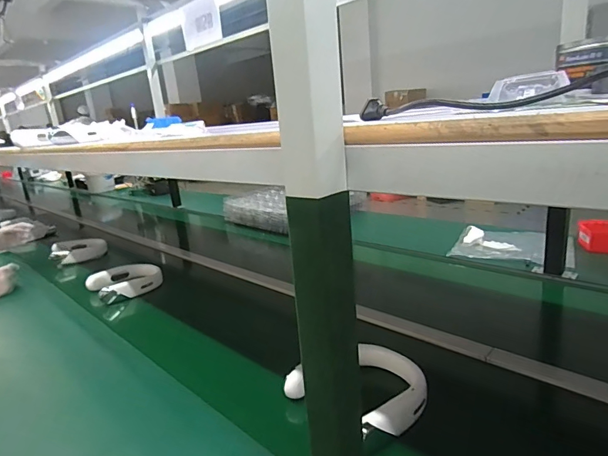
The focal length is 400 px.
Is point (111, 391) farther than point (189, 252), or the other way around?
point (189, 252)

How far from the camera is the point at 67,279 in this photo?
5.152 feet

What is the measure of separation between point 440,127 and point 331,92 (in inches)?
3.70

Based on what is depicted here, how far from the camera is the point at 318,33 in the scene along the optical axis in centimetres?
31.1

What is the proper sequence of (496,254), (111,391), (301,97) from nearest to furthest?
1. (301,97)
2. (111,391)
3. (496,254)

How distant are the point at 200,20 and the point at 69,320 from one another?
4.702ft

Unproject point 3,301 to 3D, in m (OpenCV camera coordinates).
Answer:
(-0.917, 0.224, 1.222)

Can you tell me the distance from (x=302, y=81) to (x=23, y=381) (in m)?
0.830

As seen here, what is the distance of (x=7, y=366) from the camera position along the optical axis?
2.807 feet

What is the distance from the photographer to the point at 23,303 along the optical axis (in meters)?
1.216

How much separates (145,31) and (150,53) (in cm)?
10.9

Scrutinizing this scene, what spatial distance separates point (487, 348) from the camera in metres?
0.779

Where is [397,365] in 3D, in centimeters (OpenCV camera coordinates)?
(17.2, 25.4, 74.3)

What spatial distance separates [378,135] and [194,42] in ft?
6.078

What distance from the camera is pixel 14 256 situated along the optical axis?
180.6 cm

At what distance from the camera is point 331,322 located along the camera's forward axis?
0.371 m

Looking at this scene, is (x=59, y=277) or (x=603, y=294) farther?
(x=59, y=277)

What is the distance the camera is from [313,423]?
412mm

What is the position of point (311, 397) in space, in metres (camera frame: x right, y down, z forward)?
(0.008, 0.170, 0.404)

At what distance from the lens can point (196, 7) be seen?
1.844 metres

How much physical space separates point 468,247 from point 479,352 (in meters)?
0.573

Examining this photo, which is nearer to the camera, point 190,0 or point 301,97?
point 301,97

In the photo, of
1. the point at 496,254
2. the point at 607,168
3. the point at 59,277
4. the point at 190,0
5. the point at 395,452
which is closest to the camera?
the point at 607,168
